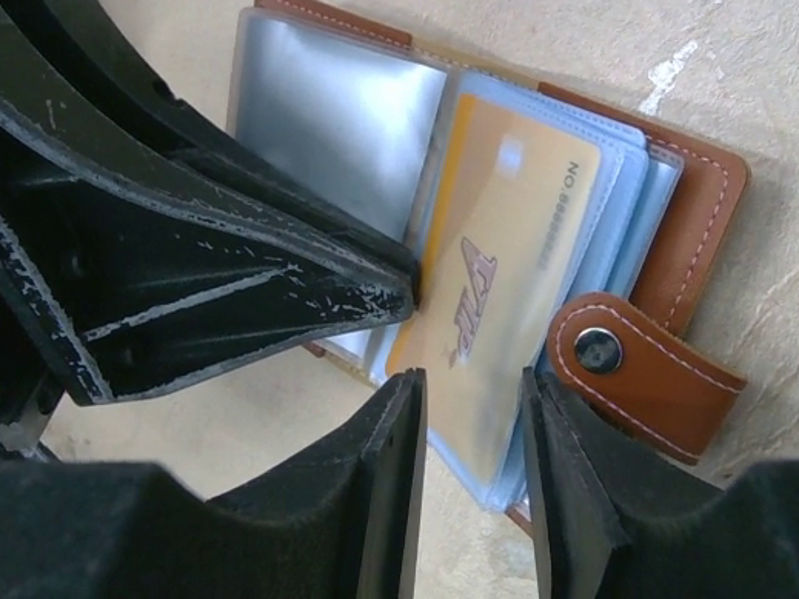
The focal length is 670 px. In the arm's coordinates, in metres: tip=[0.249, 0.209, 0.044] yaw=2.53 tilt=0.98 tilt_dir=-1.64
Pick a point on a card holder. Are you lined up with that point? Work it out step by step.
Card holder: at (668, 394)
Where the gripper would land if it went straight down: (503, 349)
Gap right in the image ≈ 0.041 m
Gap up in the image ≈ -0.004 m
Image right, in the arm's axes = (cos(yaw), sin(yaw)) = (cos(2.53), sin(2.53)) = (-0.819, 0.574)
Image up, in the arm's axes = (-sin(yaw), cos(yaw)) = (-0.574, -0.819)
Move = gap right * image right + gap up * image up = 0.041 * (-0.819, 0.574) + (-0.004) * (-0.574, -0.819) = (-0.031, 0.027) m
Goal = tip + move = (0.249, 0.209) + (-0.031, 0.027) = (0.218, 0.236) m
Distance to move = sqrt((-0.031)^2 + 0.027^2) = 0.041 m
Lined up (within 0.02 m)? 0.041 >= 0.02, so no
